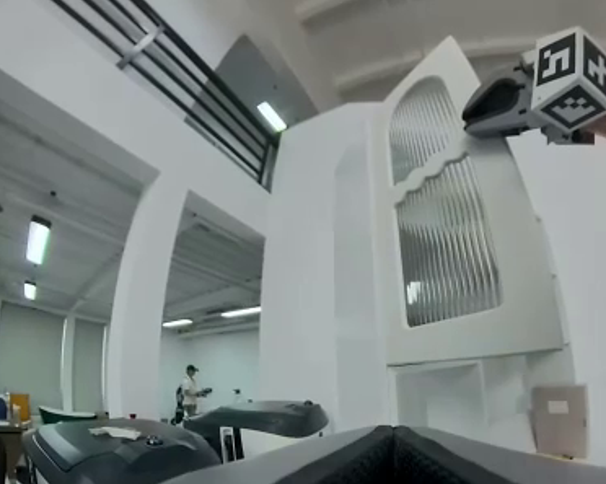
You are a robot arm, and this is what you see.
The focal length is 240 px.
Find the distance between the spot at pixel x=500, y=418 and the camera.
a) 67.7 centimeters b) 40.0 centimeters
a) 67.7 centimeters
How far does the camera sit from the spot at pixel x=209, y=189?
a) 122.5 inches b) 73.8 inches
b) 73.8 inches
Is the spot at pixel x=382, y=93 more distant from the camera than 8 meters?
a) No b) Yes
a) No
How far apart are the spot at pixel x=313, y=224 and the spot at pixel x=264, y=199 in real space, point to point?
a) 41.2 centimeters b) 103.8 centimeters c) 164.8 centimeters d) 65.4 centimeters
d) 65.4 centimeters
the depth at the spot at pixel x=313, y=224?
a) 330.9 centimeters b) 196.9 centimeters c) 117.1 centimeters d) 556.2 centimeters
b) 196.9 centimeters
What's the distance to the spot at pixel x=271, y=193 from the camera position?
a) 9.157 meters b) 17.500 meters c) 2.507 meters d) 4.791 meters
c) 2.507 meters
